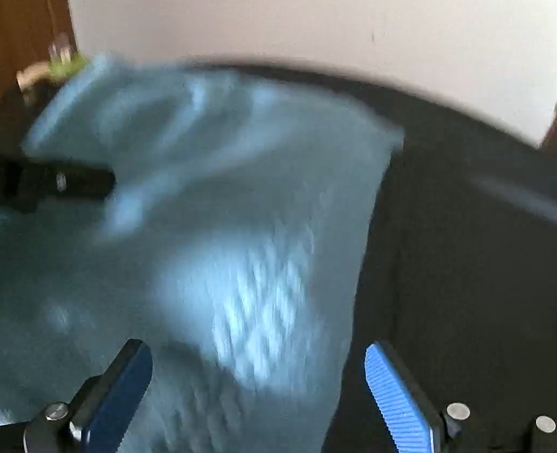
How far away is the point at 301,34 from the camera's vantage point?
1147 mm

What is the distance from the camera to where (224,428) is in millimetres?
125

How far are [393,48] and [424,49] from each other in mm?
133

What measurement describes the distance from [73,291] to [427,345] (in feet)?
0.849

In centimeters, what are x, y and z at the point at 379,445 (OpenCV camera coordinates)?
(7.5, 15.3, 19.2)

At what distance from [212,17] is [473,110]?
1188 mm

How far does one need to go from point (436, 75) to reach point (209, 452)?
1.489 m

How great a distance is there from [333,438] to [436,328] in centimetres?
12.7

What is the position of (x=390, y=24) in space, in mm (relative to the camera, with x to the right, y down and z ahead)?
(442, -787, 1073)

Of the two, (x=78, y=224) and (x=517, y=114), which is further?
(x=517, y=114)

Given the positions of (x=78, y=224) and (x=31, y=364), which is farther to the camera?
(x=78, y=224)

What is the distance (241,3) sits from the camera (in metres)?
1.059

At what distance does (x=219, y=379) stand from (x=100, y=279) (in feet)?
0.286

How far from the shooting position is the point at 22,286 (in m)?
0.151

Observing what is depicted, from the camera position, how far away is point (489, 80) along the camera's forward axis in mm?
1160

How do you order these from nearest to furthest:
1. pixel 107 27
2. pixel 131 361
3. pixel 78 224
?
1. pixel 131 361
2. pixel 78 224
3. pixel 107 27

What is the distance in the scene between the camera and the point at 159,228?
7.28 inches

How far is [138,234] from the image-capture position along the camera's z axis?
0.182m

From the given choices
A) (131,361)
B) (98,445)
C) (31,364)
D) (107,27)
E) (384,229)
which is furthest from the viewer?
(107,27)

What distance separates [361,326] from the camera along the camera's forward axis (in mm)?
250

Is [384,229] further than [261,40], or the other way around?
[261,40]

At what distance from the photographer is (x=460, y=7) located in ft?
3.140

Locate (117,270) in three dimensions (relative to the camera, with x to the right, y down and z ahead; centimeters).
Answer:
(-9.0, 2.3, 16.9)
